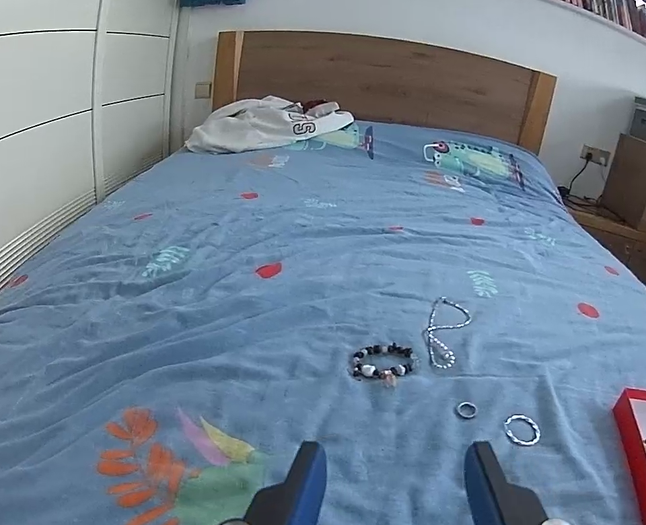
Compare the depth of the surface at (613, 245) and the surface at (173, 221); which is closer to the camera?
The surface at (173, 221)
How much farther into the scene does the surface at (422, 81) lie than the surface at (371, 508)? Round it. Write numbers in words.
One hundred forty-one centimetres
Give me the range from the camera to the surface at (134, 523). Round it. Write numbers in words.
Twenty-seven centimetres
